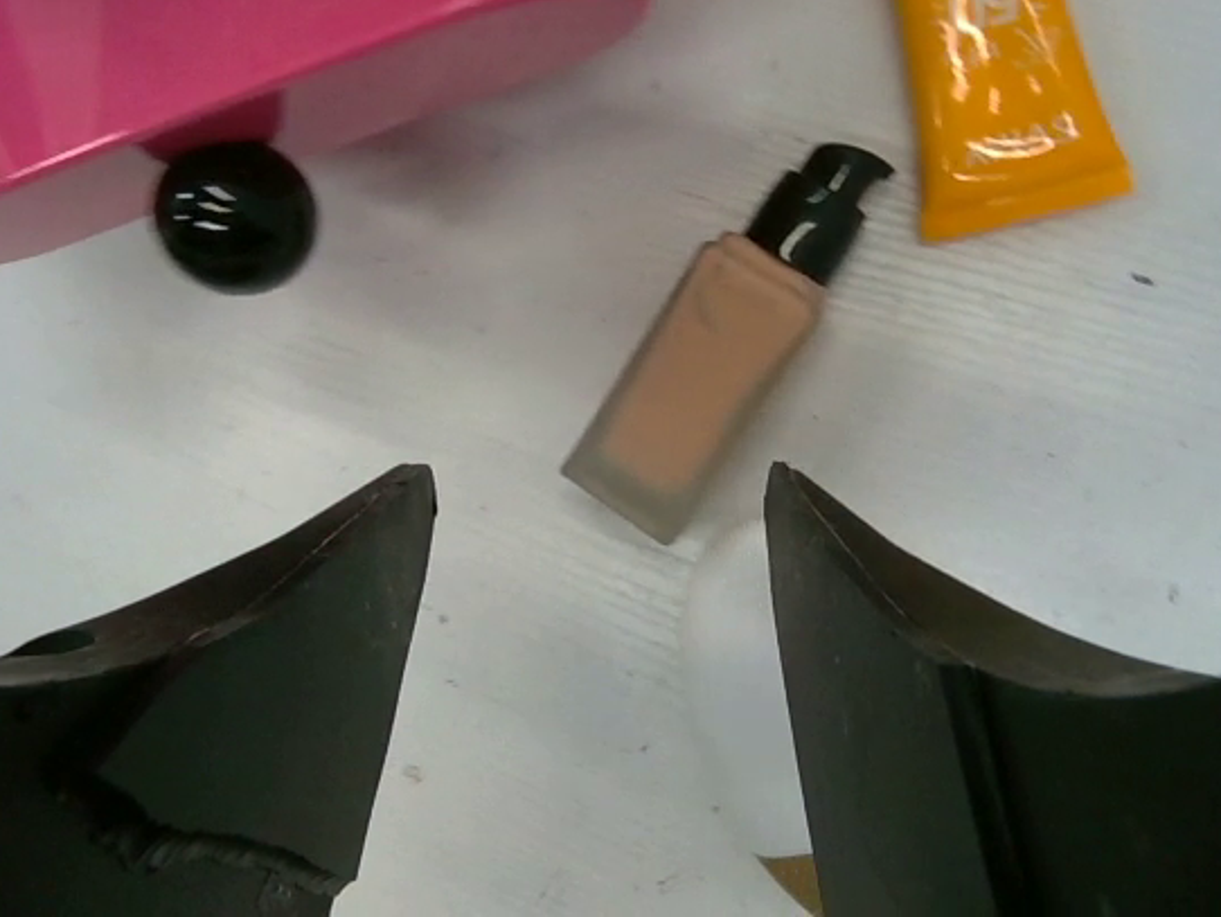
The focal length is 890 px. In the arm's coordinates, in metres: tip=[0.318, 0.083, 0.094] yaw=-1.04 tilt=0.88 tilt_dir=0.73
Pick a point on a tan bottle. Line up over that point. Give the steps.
Tan bottle: at (746, 307)
Where the gripper would land: (663, 456)
Error right in the picture ~ 0.019 m
Error up in the picture ~ 0.034 m
Picture right, in the arm's axes = (cos(yaw), sin(yaw)) = (cos(-1.04), sin(-1.04)) = (0.506, -0.862)
Picture up, in the arm's axes = (-sin(yaw), cos(yaw)) = (0.862, 0.506)
Move = error right * picture right + error up * picture up = 0.019 * (0.506, -0.862) + 0.034 * (0.862, 0.506) = (0.039, 0.001) m
New position = tip + move = (0.318, 0.083) + (0.039, 0.001) = (0.357, 0.084) m
Length of the move = sqrt(0.039**2 + 0.001**2) = 0.039 m
Lined up before moving (within 0.02 m)? 0.039 >= 0.02, so no
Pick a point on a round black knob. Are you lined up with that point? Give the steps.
Round black knob: at (235, 212)
Where the gripper would land: (663, 456)
Error right in the picture ~ -0.067 m
Error up in the picture ~ 0.048 m
Picture right, in the arm's axes = (cos(yaw), sin(yaw)) = (cos(-1.04), sin(-1.04)) = (0.506, -0.862)
Picture up, in the arm's axes = (-sin(yaw), cos(yaw)) = (0.862, 0.506)
Move = error right * picture right + error up * picture up = -0.067 * (0.506, -0.862) + 0.048 * (0.862, 0.506) = (0.007, 0.082) m
New position = tip + move = (0.318, 0.083) + (0.007, 0.082) = (0.325, 0.165) m
Length of the move = sqrt(0.007**2 + 0.082**2) = 0.082 m
Lined up (within 0.02 m)? 0.082 >= 0.02, so no
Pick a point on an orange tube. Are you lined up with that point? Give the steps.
Orange tube: at (1021, 145)
Where the gripper would land: (663, 456)
Error right in the picture ~ 0.078 m
Error up in the picture ~ 0.070 m
Picture right, in the arm's axes = (cos(yaw), sin(yaw)) = (cos(-1.04), sin(-1.04)) = (0.506, -0.862)
Picture up, in the arm's axes = (-sin(yaw), cos(yaw)) = (0.862, 0.506)
Move = error right * picture right + error up * picture up = 0.078 * (0.506, -0.862) + 0.070 * (0.862, 0.506) = (0.100, -0.032) m
New position = tip + move = (0.318, 0.083) + (0.100, -0.032) = (0.418, 0.051) m
Length of the move = sqrt(0.100**2 + (-0.032)**2) = 0.105 m
Lined up (within 0.02 m)? 0.105 >= 0.02, so no
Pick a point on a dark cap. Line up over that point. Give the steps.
Dark cap: at (805, 224)
Where the gripper would land: (663, 456)
Error right in the picture ~ 0.031 m
Error up in the picture ~ 0.053 m
Picture right, in the arm's axes = (cos(yaw), sin(yaw)) = (cos(-1.04), sin(-1.04)) = (0.506, -0.862)
Picture up, in the arm's axes = (-sin(yaw), cos(yaw)) = (0.862, 0.506)
Move = error right * picture right + error up * picture up = 0.031 * (0.506, -0.862) + 0.053 * (0.862, 0.506) = (0.061, 0.000) m
New position = tip + move = (0.318, 0.083) + (0.061, 0.000) = (0.379, 0.083) m
Length of the move = sqrt(0.061**2 + 0.000**2) = 0.061 m
Lined up before moving (within 0.02 m)? 0.061 >= 0.02, so no
